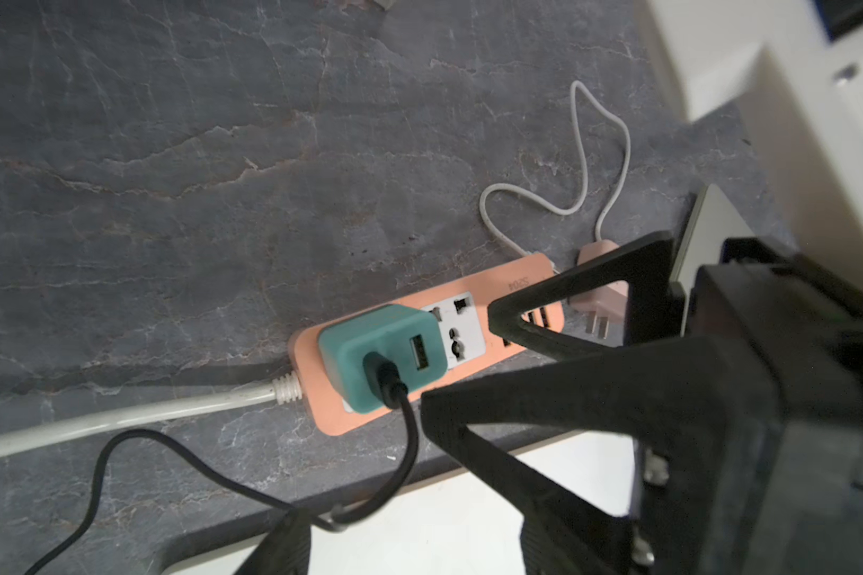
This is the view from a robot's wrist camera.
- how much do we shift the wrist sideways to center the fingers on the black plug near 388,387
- left 1.0 centimeters
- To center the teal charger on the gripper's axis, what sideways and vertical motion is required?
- left 0.6 centimeters; up 2.1 centimeters
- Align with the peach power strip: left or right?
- right
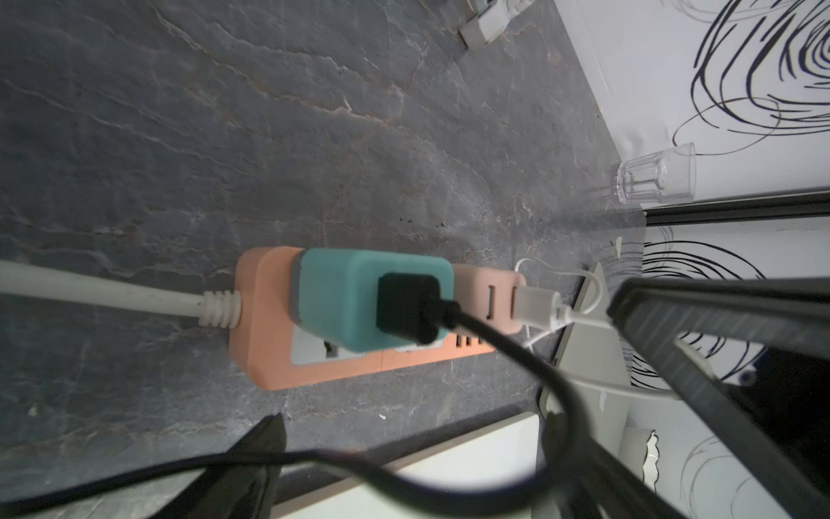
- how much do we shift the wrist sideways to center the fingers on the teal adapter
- left 1.9 centimeters
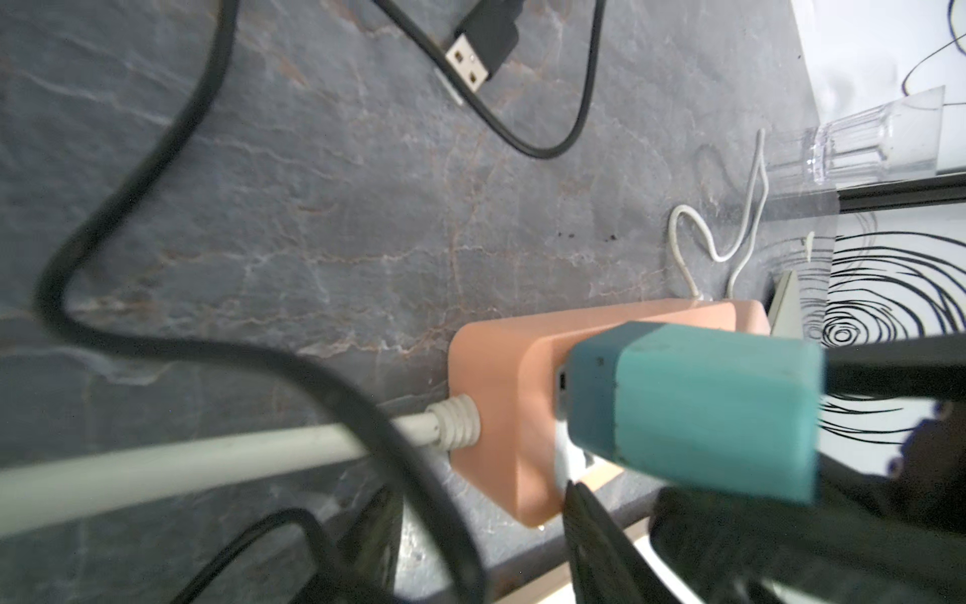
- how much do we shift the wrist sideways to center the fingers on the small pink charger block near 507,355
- right 0.7 centimeters
